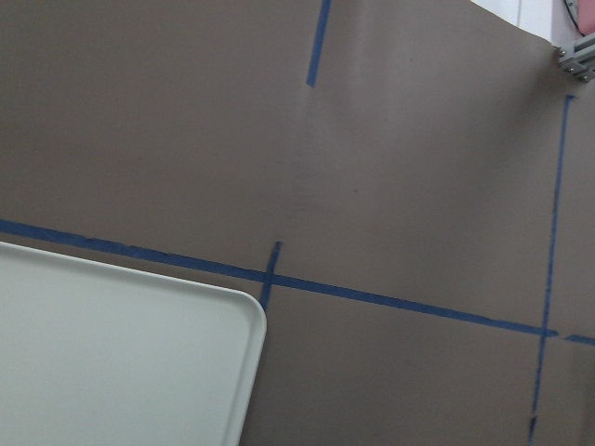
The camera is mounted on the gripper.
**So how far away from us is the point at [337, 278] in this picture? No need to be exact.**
approx. 18 in

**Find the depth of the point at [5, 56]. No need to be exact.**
approx. 14 in

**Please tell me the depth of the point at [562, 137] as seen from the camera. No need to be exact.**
approx. 24 in

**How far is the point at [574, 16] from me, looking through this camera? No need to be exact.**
approx. 26 in

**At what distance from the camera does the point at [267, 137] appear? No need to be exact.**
approx. 17 in

